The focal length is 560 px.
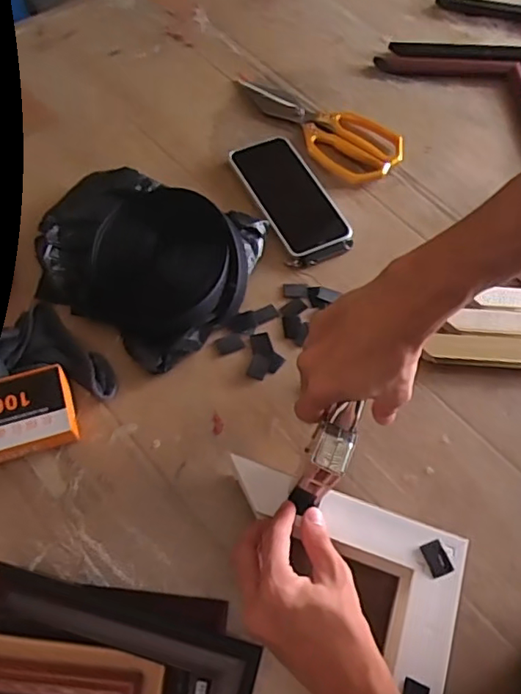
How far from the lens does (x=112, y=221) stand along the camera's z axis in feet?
1.71

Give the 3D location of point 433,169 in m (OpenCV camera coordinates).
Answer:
(0.208, -0.214, 0.671)

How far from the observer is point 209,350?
1.726 ft

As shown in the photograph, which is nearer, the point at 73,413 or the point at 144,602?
the point at 144,602

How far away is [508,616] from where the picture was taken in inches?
17.56

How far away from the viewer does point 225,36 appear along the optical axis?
764 millimetres

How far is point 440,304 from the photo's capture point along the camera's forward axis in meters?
0.35

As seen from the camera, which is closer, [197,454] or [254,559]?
[254,559]

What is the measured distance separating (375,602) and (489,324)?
0.28 meters

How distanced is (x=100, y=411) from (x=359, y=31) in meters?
0.66

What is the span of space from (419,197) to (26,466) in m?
0.50

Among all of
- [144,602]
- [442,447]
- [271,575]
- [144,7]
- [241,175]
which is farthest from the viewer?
[144,7]

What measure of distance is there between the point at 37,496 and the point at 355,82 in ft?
2.07

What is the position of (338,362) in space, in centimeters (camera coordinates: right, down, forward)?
(5.3, 1.1, 37.6)

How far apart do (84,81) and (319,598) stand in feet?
2.11

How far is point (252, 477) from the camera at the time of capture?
0.45 metres

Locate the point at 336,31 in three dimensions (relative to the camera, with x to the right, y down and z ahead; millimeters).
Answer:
(108, -447, 790)

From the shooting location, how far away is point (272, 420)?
505mm

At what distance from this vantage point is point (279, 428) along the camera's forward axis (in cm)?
50.2

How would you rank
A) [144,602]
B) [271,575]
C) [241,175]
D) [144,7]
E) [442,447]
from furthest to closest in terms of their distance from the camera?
[144,7] > [241,175] > [442,447] > [144,602] > [271,575]

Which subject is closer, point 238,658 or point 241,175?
point 238,658

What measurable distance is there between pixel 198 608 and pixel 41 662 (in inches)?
4.45

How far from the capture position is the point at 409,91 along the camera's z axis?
74.4cm
